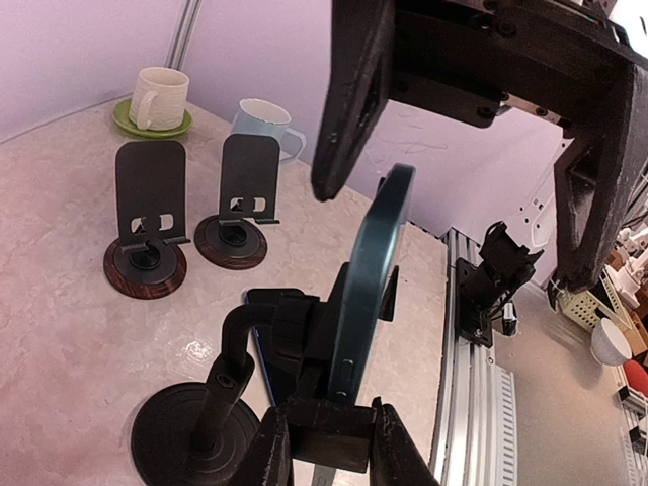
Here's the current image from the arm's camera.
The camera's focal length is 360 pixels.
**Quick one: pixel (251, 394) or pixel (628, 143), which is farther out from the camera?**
Pixel (251, 394).

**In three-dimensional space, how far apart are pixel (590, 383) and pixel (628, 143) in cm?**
About 71.5 cm.

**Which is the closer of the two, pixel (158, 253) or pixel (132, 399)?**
Pixel (132, 399).

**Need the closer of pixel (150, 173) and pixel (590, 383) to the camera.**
Pixel (150, 173).

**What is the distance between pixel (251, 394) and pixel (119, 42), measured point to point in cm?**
About 64.9 cm.

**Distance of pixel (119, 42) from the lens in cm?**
About 52.5 cm.

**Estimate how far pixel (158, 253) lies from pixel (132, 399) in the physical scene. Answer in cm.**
About 16.3 cm.

